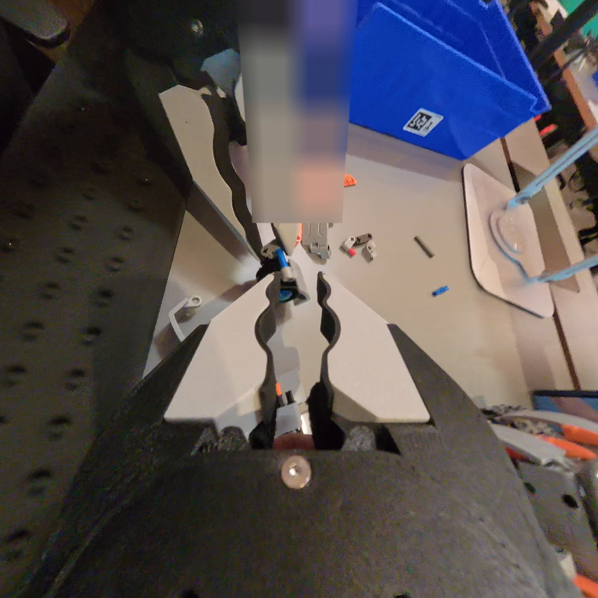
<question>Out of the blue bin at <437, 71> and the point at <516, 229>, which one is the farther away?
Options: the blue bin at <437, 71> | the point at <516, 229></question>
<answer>the point at <516, 229></answer>
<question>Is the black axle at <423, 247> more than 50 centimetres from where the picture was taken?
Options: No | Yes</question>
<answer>No</answer>
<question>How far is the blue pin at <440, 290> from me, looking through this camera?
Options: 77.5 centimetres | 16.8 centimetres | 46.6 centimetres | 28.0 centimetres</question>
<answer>28.0 centimetres</answer>
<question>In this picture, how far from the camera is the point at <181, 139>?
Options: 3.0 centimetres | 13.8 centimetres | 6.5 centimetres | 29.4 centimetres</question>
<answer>13.8 centimetres</answer>
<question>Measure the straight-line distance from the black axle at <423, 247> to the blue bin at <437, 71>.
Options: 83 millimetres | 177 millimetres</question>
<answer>177 millimetres</answer>
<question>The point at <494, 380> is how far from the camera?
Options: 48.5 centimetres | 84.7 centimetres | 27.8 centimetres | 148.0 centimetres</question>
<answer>27.8 centimetres</answer>
